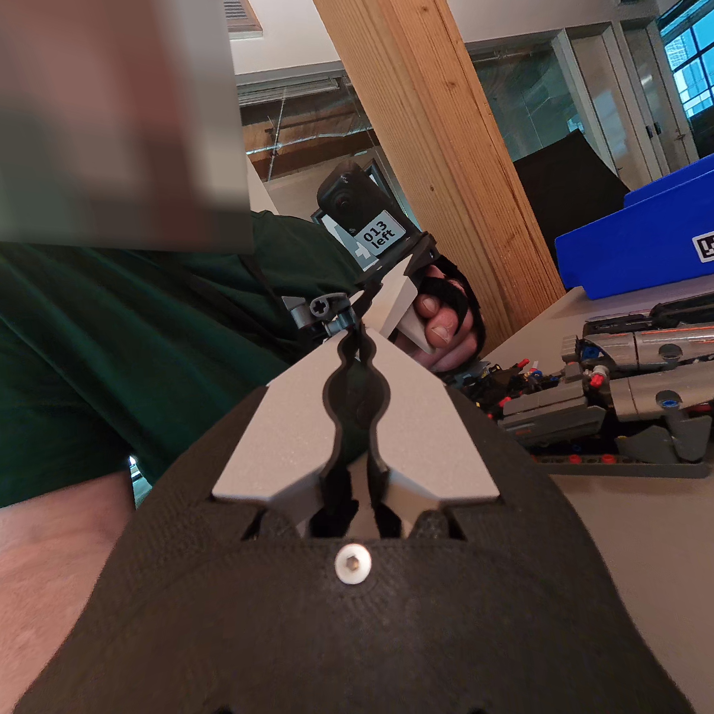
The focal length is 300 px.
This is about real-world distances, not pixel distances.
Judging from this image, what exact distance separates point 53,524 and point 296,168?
12.821ft

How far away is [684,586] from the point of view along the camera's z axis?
11.1 centimetres

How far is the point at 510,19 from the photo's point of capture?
2.744m

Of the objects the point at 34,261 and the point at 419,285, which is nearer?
the point at 419,285

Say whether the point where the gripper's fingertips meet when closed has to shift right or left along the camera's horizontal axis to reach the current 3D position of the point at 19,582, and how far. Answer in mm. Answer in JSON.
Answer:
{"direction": "left", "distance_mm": 213}

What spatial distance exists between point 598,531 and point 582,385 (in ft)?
0.243

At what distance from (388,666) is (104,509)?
1.057ft

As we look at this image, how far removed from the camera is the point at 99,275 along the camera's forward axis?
0.278 metres

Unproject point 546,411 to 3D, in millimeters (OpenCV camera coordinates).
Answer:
(110, 32, 174)

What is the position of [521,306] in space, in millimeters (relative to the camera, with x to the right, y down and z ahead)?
(362, -112, 658)

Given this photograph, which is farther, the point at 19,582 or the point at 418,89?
the point at 418,89

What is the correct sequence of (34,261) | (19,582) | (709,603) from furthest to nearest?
(34,261) → (19,582) → (709,603)

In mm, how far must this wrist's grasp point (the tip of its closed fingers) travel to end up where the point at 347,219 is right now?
154

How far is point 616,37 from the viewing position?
3393mm

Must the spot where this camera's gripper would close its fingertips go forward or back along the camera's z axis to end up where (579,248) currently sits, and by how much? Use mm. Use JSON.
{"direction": "forward", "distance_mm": 241}

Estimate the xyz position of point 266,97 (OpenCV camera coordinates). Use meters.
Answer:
(-0.645, -1.843, 2.125)

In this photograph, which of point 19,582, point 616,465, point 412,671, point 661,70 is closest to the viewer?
point 412,671

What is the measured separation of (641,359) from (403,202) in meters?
3.422

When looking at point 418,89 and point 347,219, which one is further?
point 418,89

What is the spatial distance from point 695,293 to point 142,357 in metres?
0.545

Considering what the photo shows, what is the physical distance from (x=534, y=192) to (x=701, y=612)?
1211 millimetres

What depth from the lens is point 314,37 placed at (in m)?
2.009

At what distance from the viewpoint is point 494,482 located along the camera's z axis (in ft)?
0.219

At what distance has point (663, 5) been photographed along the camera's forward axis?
12.382 ft

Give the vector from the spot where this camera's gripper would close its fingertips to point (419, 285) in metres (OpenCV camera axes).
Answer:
(0.043, -0.036, 0.059)

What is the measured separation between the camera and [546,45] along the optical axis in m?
3.170

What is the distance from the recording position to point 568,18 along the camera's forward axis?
3.084m
